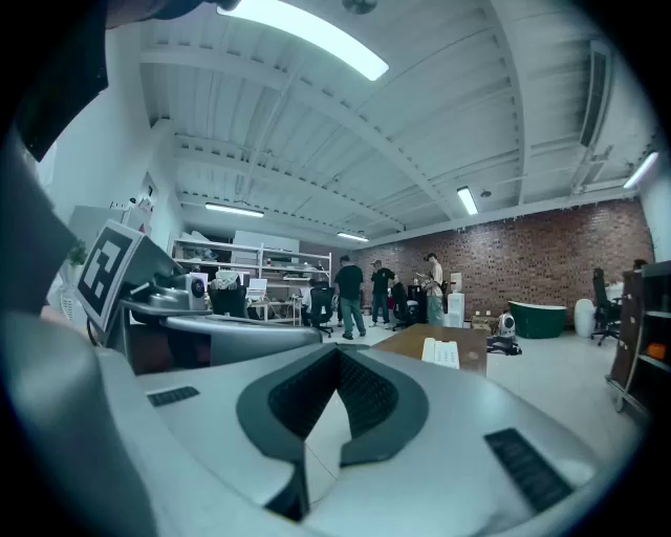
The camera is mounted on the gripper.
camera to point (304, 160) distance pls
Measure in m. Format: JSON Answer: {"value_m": 2.02}
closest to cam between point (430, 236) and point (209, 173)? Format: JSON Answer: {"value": "point (209, 173)"}
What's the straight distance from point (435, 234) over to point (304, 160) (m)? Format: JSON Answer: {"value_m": 3.50}
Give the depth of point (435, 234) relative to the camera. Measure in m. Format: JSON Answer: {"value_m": 3.67}
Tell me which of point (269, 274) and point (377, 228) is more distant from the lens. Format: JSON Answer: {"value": "point (377, 228)"}
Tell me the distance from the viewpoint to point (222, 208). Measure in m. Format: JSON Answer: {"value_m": 2.46}
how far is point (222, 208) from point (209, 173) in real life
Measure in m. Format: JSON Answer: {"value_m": 0.67}
